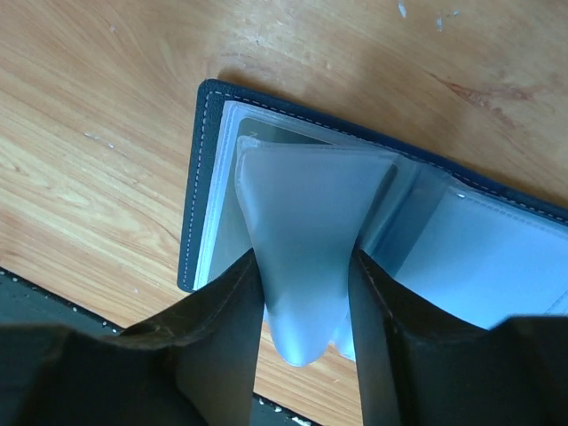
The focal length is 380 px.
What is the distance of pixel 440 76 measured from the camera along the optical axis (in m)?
0.108

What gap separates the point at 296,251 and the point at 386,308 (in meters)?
0.044

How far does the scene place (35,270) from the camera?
0.219 metres

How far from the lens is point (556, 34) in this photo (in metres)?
0.094

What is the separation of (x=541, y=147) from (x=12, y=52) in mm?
186

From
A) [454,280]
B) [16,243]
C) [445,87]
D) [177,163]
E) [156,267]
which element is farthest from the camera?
[16,243]

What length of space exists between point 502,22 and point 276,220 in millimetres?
83

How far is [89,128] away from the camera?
0.154 m

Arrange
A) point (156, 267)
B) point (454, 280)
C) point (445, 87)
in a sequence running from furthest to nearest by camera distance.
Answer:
point (156, 267)
point (454, 280)
point (445, 87)

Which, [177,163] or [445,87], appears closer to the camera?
[445,87]

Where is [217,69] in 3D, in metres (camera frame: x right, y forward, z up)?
(-0.022, 0.126, 0.047)

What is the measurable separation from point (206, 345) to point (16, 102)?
0.484ft

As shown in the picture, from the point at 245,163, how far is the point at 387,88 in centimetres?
4.9

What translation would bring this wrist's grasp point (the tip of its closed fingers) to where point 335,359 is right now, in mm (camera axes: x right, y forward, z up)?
(23, 43, -57)

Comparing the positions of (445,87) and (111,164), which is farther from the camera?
(111,164)

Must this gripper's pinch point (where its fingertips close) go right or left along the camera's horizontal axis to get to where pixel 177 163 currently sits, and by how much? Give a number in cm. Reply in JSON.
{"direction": "left", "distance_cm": 4.5}

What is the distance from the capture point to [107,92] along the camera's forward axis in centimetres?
14.3

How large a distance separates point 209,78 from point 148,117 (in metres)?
0.031

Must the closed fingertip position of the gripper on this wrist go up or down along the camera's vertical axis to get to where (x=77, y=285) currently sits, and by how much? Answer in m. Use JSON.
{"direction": "down", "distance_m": 0.023}

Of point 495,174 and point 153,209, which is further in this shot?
point 153,209

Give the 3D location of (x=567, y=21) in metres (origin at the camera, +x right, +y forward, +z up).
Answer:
(0.073, 0.092, 0.049)

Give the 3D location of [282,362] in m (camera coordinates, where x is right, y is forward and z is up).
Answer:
(0.000, 0.206, -0.081)

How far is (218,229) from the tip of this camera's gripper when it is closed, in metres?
0.031

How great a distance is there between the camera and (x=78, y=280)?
21.4 centimetres

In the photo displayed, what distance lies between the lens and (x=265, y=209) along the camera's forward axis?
0.375 feet

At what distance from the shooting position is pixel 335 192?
0.372 feet

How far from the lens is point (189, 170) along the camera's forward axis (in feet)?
0.482
